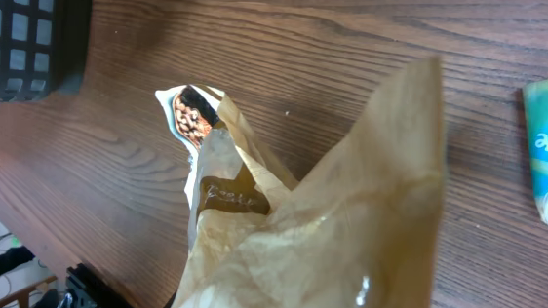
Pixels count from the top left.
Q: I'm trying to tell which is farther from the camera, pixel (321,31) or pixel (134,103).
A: pixel (134,103)
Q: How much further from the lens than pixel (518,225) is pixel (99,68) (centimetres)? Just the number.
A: 21.4
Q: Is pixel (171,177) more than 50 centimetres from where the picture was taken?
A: nope
